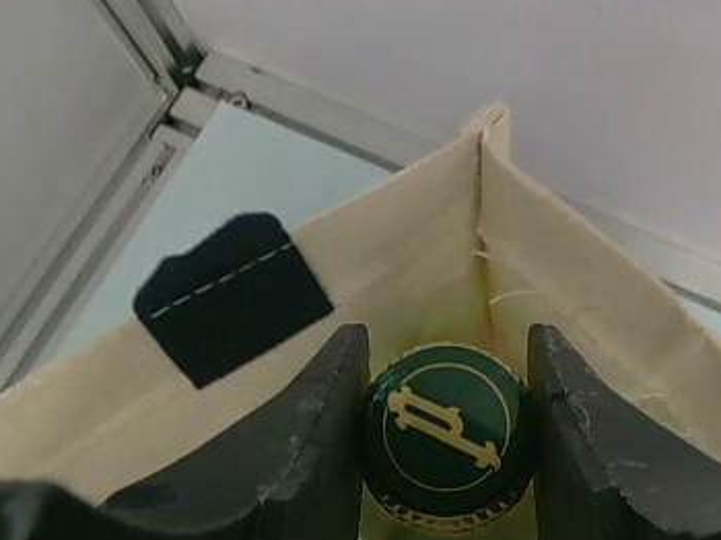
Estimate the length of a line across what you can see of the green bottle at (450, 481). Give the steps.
Real size ≈ 2.5 cm
Edge pixels: (365, 481), (530, 481)
Apparent size = 530 - 365 = 165 px
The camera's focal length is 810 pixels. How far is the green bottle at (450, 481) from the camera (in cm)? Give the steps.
Distance from the camera = focal length * real size / apparent size = 810 * 2.5 / 165 = 12.3 cm
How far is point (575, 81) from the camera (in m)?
0.349
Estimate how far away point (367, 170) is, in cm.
46.2
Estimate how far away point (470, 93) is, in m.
0.405
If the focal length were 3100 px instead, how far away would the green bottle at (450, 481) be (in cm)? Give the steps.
Distance from the camera = focal length * real size / apparent size = 3100 * 2.5 / 165 = 47.0 cm
